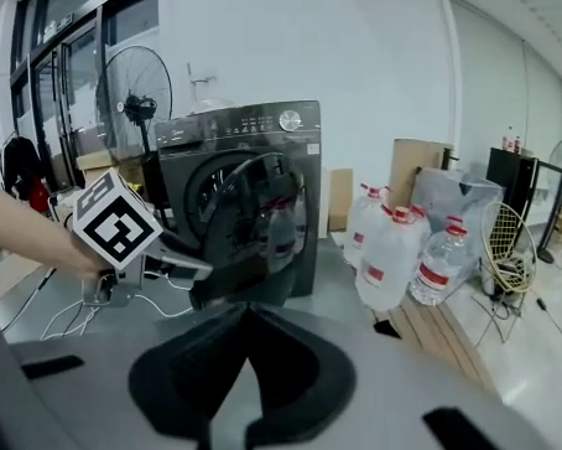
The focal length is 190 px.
1. Depth ordering question: the surface at (324, 238) in front of the surface at (202, 113) relative to the camera?
Nope
2. Depth ordering question: the surface at (186, 89) in front of the surface at (180, 119) relative to the camera?
Nope
3. Depth ordering question: the surface at (261, 58) in front of the surface at (108, 102) relative to the camera?
Yep
4. How far is the surface at (322, 189) from me, looking through this camera? Roughly is fine.
131 centimeters
5. If you stretched a string from the surface at (324, 238) straight to the surface at (322, 189), how long would it be? Roughly is fine.
39 centimeters
6. Calculate the distance from the surface at (202, 113) to the surface at (186, 89). Roughly is fine.
91 centimeters
